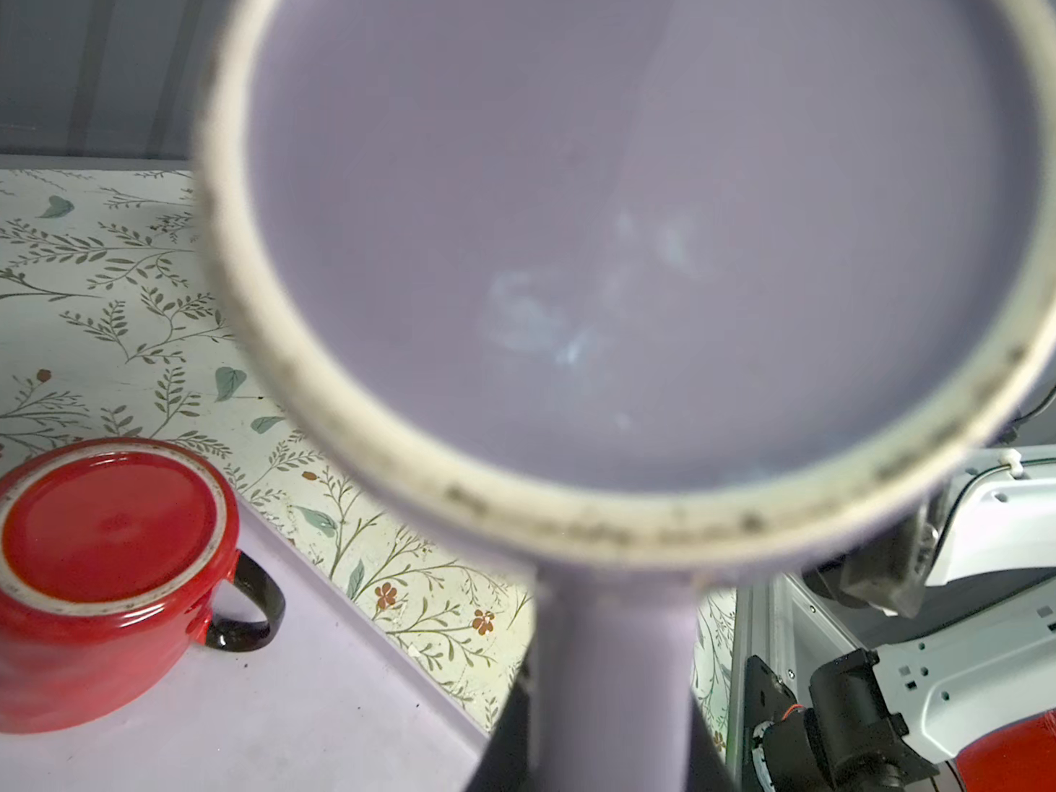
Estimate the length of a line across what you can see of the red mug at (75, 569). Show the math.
True span ≈ 10.8 cm
Opposite edges: (29, 461), (132, 699)
Span in pixels = √((132 − 29)² + (699 − 461)²) = 259 px
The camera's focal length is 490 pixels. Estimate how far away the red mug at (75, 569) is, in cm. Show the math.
Depth = focal length × true span ÷ span in pixels = 490 × 10.8 ÷ 259 = 20.4 cm
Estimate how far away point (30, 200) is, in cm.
33.9
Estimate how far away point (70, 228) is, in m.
0.344
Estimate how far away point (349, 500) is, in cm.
35.6
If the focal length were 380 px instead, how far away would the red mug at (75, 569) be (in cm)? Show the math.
Depth = focal length × true span ÷ span in pixels = 380 × 10.8 ÷ 259 = 15.8 cm
